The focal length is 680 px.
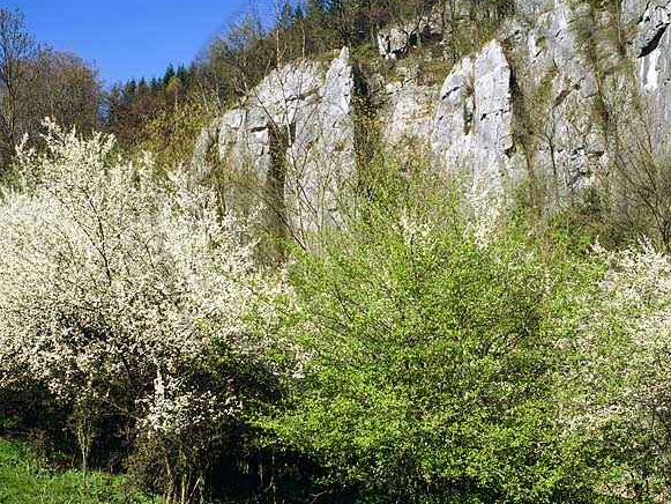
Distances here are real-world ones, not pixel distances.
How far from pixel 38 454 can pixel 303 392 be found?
237 inches

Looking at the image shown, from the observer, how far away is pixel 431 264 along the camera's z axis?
1067 centimetres

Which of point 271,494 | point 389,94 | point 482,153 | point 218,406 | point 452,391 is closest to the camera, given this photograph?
point 452,391

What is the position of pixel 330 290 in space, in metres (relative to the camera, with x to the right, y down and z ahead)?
(-0.05, 0.63, 11.41)

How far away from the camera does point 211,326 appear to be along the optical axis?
12.6m

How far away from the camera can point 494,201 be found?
586 inches

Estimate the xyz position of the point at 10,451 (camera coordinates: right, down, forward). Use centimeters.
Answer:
(-661, 405, 1510)

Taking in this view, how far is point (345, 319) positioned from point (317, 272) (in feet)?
3.20

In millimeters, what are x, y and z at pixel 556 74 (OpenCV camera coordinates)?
(13180, -10573, 38639)

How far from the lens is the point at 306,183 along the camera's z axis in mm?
34696

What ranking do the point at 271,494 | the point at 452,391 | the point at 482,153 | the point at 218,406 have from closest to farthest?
the point at 452,391 < the point at 218,406 < the point at 271,494 < the point at 482,153

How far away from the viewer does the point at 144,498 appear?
43.6 feet

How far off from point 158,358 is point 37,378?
2546mm

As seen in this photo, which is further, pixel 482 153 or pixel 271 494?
pixel 482 153

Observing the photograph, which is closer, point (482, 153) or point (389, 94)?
point (482, 153)

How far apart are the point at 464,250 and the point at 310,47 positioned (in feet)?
157

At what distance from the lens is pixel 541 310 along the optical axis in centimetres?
1094

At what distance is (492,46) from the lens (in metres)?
41.2

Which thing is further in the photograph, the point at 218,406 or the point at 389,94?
the point at 389,94

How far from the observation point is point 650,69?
3398 centimetres

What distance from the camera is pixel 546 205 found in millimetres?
33506

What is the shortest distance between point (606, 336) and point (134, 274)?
8696 millimetres

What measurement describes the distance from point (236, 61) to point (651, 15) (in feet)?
94.8
